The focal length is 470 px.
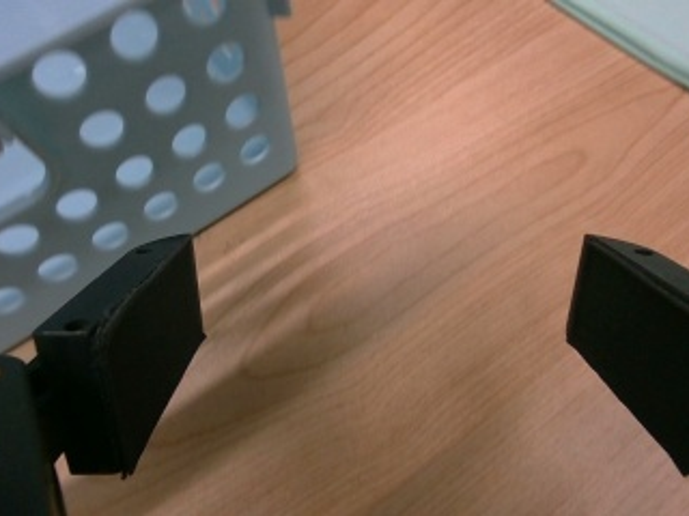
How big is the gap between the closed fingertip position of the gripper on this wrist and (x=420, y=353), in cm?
3.0

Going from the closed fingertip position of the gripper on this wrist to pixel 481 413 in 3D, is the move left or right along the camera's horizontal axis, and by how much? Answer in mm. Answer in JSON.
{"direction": "right", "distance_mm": 24}

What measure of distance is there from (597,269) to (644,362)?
19 millimetres

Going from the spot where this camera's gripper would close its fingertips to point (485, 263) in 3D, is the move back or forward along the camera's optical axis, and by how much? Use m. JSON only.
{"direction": "forward", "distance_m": 0.025}

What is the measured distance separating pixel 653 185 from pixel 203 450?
0.152 m

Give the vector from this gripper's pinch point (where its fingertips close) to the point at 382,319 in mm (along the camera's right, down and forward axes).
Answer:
(0, 15, 20)

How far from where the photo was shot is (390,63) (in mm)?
175

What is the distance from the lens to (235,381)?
0.416ft

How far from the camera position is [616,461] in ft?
0.364

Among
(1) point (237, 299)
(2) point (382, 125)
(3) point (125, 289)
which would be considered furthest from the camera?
(2) point (382, 125)

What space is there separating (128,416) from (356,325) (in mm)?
71

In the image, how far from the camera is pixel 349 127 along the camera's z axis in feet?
0.534

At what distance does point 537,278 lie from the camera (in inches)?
5.24

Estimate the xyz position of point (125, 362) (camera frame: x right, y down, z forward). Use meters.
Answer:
(-0.033, 0.016, 0.070)

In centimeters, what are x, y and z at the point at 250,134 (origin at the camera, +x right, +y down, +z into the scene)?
(-2.6, -3.5, 13.1)

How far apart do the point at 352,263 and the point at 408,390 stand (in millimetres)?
40

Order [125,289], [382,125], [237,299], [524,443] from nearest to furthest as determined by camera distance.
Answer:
[125,289]
[524,443]
[237,299]
[382,125]

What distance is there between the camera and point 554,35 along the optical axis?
17.6 centimetres

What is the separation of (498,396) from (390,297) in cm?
3.9

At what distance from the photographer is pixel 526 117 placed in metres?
0.159

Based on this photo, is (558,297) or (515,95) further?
(515,95)

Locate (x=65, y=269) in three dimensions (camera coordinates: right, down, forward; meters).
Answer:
(-0.075, 0.003, 0.126)

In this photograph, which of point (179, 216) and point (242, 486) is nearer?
point (242, 486)

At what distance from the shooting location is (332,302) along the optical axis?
135mm

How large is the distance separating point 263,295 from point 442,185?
0.216 feet

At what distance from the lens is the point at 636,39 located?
17.1cm

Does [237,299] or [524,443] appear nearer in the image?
[524,443]
